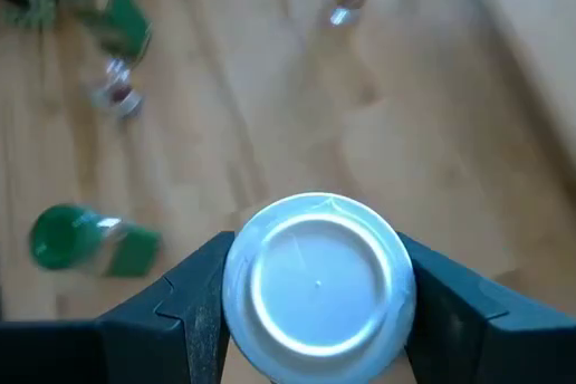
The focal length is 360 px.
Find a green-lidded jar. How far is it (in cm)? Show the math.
Location: (87, 240)
Edge pixels: (87, 269), (100, 215)
Span in the image = √((100 − 87)² + (269 − 215)²) = 56 px
Real span ≈ 3.7 cm
Distance from the camera = focal length × real span / span in the image = 360 × 3.7 / 56 = 23.8 cm
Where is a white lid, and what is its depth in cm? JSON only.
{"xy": [320, 293], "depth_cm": 8.1}
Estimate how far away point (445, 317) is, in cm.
7.0
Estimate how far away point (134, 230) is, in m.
0.291
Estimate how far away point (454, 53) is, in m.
0.346
